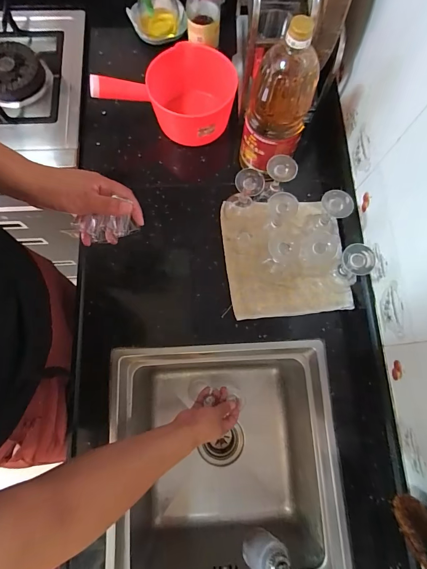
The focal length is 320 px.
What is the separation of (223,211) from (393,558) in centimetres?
65.1

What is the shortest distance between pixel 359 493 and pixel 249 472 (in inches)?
10.17

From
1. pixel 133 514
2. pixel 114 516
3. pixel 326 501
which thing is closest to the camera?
pixel 114 516

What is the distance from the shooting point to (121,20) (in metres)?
0.824

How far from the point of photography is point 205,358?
610 mm

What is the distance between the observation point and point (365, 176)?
0.582m

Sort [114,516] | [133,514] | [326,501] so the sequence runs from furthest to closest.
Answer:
[133,514]
[326,501]
[114,516]

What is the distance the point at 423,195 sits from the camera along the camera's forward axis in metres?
0.547

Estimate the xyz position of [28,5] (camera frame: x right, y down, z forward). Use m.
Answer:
(-0.444, -0.671, 0.761)

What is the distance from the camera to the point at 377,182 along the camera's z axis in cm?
56.7

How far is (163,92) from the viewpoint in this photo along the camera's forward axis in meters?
0.742

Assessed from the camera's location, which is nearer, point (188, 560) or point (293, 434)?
point (188, 560)

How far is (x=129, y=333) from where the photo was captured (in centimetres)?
60.1

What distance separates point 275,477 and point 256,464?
0.159ft

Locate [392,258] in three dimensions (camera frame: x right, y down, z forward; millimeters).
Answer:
(353, -52, 625)

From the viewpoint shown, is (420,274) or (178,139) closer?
(420,274)

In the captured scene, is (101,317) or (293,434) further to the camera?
(293,434)

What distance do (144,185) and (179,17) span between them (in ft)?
1.480

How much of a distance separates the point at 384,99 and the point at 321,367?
491 millimetres

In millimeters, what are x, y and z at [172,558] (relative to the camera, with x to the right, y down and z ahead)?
(-74, 496, 573)

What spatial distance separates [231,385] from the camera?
2.534ft

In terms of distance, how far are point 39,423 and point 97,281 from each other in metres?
0.260

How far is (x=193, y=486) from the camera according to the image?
0.717m
